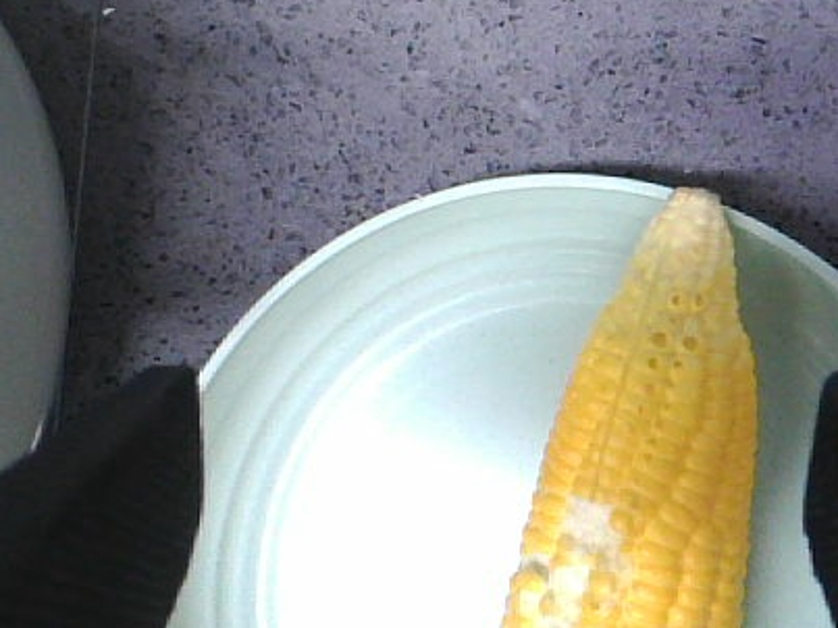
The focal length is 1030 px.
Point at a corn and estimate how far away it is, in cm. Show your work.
Position in the image: (624, 604)
Edge pixels: (545, 449), (754, 472)
Size in pixels = √((754 − 545)² + (472 − 449)²) = 210 px
True size ≈ 4.1 cm
Distance from the camera = focal length × true size / size in pixels = 1030 × 4.1 / 210 = 20.1 cm
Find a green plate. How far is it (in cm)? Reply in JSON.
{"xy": [383, 396], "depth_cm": 24.5}
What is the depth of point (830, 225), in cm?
24.5
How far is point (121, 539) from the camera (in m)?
0.089
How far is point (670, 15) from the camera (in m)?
0.258
